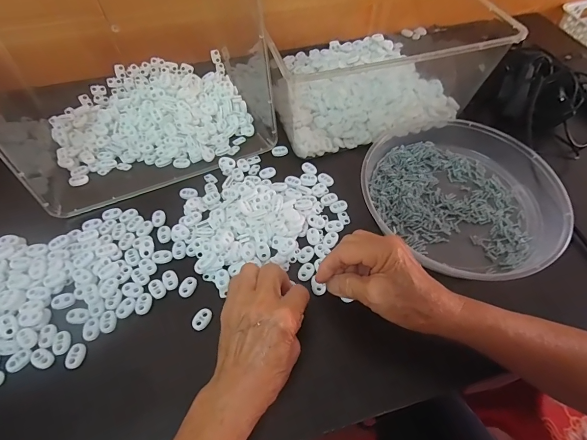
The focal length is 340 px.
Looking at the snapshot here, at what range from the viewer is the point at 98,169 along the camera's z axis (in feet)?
1.500

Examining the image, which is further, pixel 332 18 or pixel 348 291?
pixel 332 18

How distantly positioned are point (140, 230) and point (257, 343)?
0.726ft

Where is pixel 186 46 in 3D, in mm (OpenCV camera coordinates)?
(-188, -305, 602)

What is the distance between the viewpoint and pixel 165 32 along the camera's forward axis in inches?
22.73

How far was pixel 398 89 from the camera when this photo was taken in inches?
19.79

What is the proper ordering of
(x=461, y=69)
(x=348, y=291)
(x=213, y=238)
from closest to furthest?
(x=348, y=291)
(x=213, y=238)
(x=461, y=69)

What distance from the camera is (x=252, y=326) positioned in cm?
27.8

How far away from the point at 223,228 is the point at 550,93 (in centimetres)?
50.2

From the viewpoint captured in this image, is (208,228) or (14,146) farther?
(14,146)

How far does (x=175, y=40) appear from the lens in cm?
59.2

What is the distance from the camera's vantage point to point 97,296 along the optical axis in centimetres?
35.4

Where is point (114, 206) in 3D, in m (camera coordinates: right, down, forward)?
(-0.224, -0.018, 0.429)

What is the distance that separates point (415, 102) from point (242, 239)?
30.8cm

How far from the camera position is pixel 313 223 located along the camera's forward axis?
41.4 cm

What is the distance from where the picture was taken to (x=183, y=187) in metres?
0.443

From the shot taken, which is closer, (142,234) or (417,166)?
(142,234)

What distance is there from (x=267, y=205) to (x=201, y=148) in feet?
0.438

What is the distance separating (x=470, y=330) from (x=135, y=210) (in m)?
0.382

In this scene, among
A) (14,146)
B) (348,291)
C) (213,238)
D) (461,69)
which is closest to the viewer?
(348,291)

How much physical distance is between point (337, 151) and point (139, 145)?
0.275 metres

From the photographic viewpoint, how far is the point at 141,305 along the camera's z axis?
355mm

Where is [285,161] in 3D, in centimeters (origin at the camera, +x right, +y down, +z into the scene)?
(-1.2, -8.1, 47.6)
